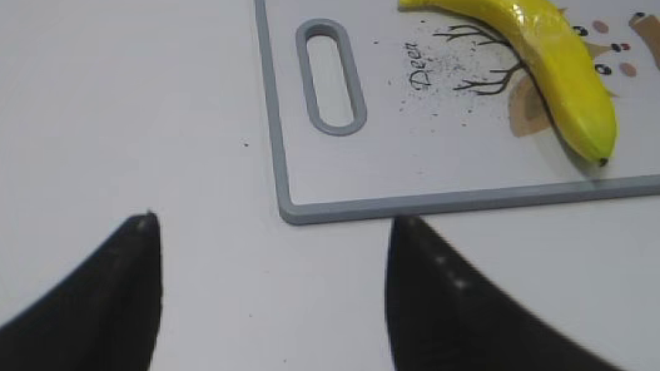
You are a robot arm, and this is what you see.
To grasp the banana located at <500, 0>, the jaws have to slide right.
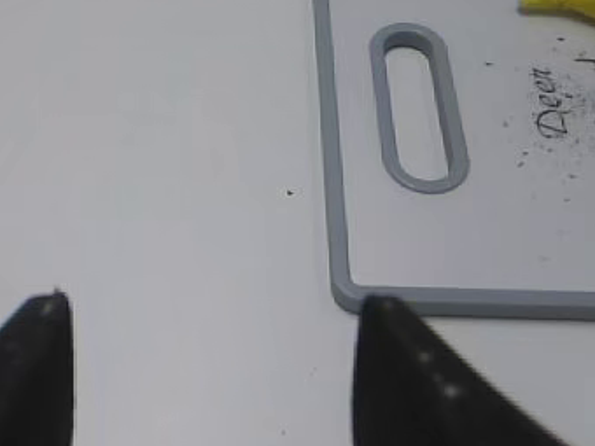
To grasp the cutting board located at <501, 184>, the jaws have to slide right.
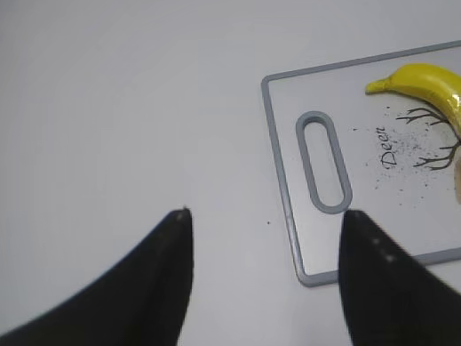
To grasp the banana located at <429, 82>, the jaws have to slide right.
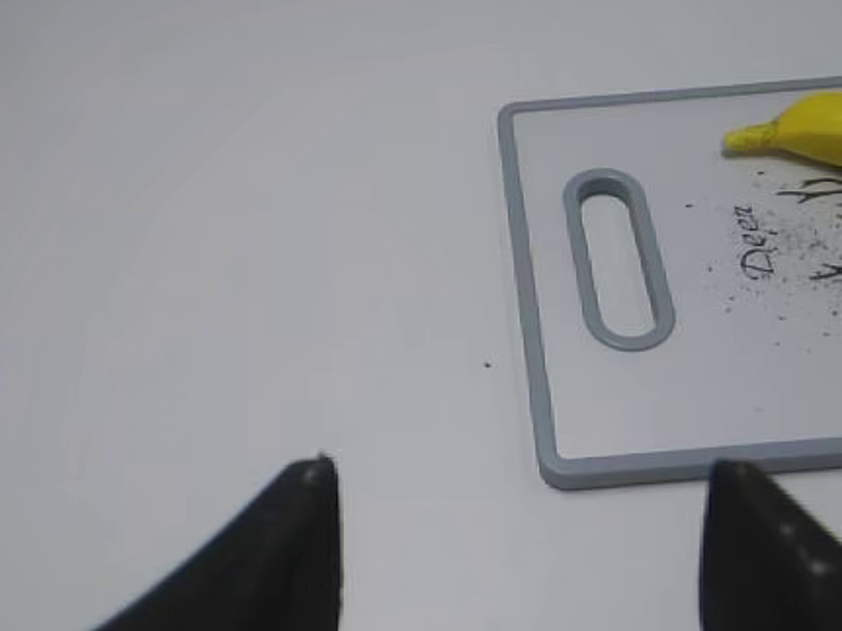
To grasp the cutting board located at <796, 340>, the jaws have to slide right.
